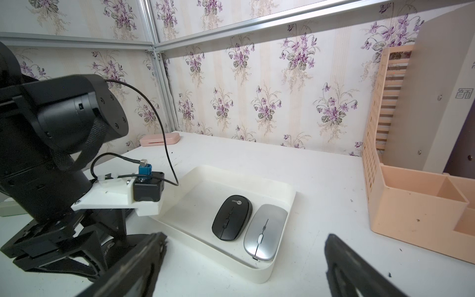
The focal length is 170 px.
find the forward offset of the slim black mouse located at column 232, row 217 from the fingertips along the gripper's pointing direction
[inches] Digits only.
6.4
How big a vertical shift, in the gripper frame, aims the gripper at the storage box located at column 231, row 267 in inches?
down: 6.6
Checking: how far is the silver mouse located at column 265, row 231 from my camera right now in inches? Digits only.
11.4
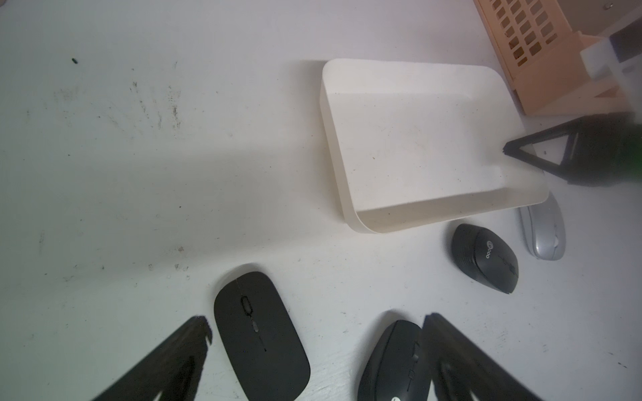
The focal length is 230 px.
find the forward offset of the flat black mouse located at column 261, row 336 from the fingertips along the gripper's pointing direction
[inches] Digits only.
2.4
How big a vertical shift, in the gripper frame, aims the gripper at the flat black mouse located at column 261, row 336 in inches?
down: 4.0
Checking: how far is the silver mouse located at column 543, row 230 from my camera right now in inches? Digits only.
12.2
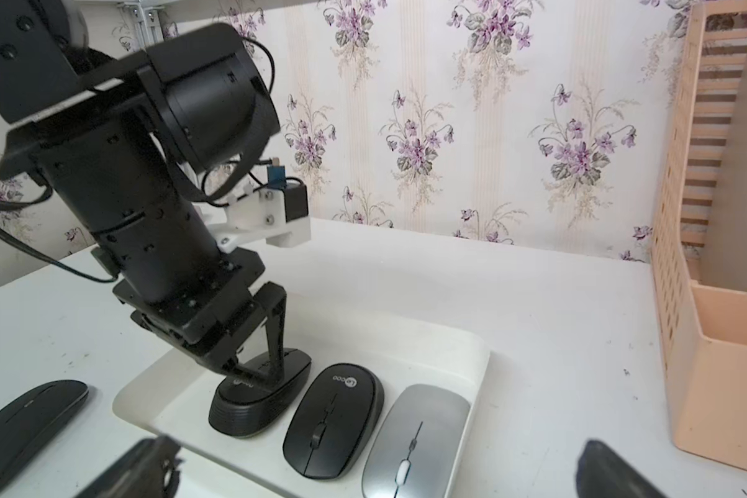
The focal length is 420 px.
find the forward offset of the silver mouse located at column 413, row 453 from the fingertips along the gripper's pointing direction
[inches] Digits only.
5.1
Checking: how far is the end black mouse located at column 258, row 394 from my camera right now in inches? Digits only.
13.5
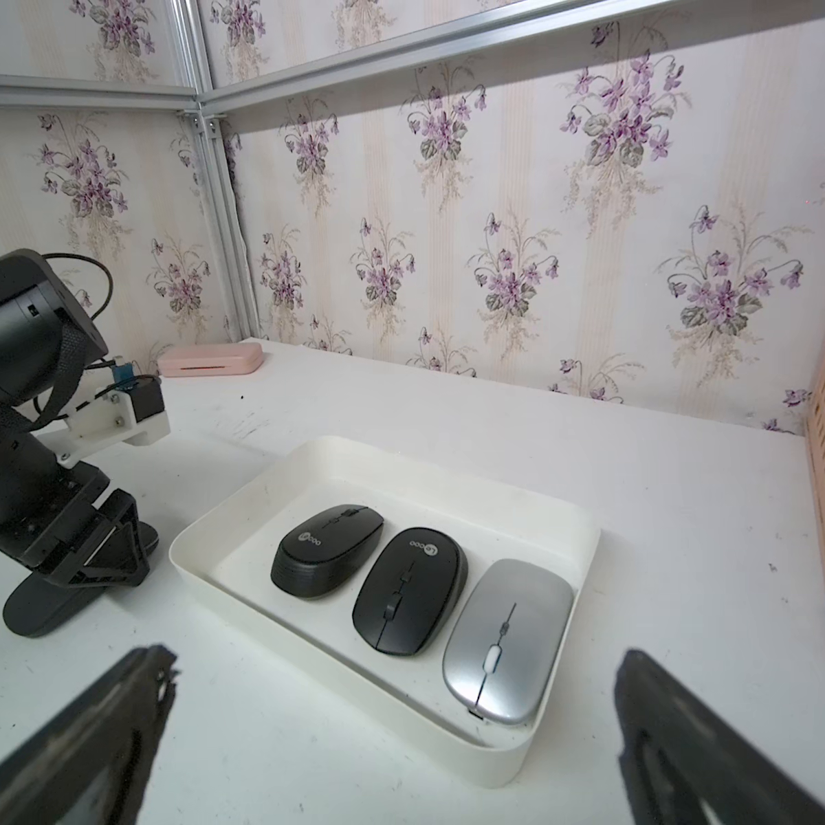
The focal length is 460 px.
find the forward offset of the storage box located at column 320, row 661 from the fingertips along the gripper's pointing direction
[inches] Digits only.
4.5
